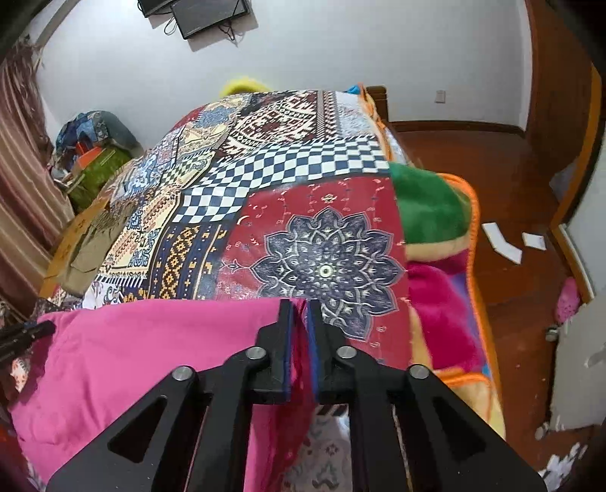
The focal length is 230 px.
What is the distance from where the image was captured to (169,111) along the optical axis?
3.879 ft

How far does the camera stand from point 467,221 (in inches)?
7.63

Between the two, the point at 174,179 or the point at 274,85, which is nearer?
the point at 174,179

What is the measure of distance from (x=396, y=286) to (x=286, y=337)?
110 mm

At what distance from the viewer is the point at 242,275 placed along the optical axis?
193 mm

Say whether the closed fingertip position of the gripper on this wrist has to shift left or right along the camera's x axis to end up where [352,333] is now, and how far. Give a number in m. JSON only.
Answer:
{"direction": "right", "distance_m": 0.038}

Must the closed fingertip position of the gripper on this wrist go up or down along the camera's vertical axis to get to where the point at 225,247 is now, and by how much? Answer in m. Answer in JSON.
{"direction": "up", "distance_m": 0.040}

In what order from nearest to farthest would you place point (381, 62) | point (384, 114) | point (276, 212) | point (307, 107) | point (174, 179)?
point (276, 212), point (307, 107), point (174, 179), point (384, 114), point (381, 62)

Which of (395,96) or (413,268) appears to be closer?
(413,268)

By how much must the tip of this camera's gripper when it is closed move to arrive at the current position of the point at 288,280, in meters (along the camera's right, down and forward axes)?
(-0.008, -0.013, 0.057)

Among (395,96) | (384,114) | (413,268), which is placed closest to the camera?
(413,268)

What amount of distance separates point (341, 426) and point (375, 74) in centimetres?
153.3

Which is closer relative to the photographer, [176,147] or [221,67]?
[176,147]

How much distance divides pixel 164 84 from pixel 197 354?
1622 millimetres

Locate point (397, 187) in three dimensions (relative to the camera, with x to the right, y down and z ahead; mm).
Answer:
(100, -63, 212)

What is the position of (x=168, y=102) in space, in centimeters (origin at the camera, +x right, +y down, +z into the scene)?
(-83.0, -96.5, 112.7)

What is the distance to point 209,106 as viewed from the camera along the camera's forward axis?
56.8 centimetres

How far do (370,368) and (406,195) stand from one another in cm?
18.5

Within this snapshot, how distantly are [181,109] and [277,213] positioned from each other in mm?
1494

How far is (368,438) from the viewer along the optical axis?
0.04 metres

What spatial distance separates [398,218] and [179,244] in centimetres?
21.5

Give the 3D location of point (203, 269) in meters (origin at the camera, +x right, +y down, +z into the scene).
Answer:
(-0.083, 0.017, 0.199)

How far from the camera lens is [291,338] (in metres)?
0.10

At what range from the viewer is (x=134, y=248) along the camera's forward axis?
0.25m

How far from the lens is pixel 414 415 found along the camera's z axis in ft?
0.16

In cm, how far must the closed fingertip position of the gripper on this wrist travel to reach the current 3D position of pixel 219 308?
6.4

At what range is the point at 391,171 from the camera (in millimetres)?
223
